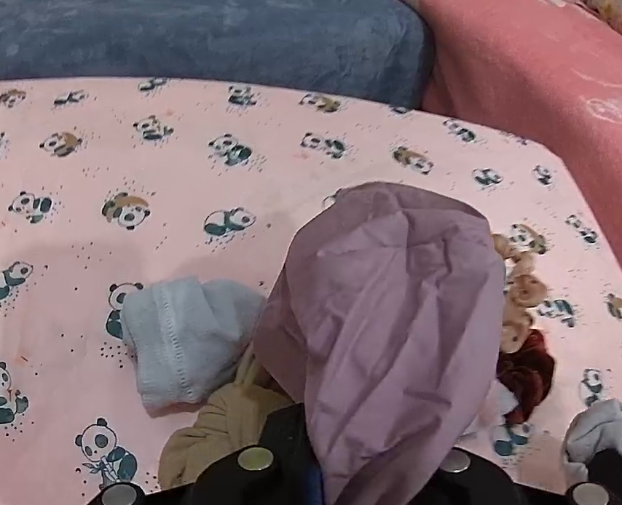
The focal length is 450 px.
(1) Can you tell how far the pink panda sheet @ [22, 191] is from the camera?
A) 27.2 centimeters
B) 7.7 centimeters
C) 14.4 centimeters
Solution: A
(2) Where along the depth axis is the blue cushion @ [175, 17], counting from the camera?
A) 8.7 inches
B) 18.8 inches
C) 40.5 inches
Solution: B
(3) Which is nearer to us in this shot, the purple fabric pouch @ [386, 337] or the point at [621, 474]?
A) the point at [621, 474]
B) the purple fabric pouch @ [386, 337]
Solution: B
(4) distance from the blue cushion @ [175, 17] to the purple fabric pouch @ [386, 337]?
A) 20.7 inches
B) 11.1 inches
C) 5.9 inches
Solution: A
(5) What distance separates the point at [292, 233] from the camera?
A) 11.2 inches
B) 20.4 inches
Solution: A
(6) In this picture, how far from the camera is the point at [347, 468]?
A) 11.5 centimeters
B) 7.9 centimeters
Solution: B
